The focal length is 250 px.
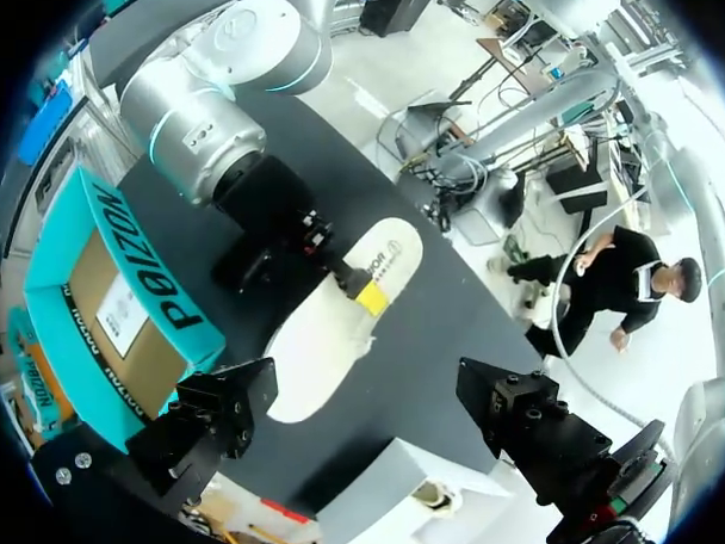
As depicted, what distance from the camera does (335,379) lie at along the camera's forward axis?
240 millimetres

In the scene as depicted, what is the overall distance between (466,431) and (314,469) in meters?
0.38

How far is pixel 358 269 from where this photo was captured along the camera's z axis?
0.737ft

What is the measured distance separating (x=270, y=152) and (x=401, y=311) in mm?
387

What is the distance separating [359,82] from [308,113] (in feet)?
4.14

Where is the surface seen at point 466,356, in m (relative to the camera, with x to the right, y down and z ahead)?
(0.231, 0.186, 0.504)

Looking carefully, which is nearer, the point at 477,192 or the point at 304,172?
the point at 304,172

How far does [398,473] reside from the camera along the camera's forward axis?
1.085ft

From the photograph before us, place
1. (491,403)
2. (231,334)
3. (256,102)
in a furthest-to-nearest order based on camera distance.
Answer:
(256,102) → (231,334) → (491,403)

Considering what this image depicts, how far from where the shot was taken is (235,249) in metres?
0.38

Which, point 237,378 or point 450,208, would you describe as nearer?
point 237,378

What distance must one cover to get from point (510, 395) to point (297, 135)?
19.78 inches

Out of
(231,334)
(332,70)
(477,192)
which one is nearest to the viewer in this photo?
(231,334)

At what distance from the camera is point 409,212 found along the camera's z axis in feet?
1.59

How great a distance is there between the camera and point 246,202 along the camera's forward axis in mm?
178

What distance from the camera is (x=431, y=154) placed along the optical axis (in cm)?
102.2

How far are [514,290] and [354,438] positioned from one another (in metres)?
1.57

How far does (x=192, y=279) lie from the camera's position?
352mm

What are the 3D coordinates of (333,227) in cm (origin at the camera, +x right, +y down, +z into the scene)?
(-5.1, -7.8, 43.3)

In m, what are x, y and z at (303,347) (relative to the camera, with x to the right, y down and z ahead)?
(-0.056, 0.072, 0.228)

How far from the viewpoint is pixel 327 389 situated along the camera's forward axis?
23.6cm

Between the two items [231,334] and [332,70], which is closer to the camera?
[231,334]

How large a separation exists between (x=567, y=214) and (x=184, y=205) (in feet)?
9.52
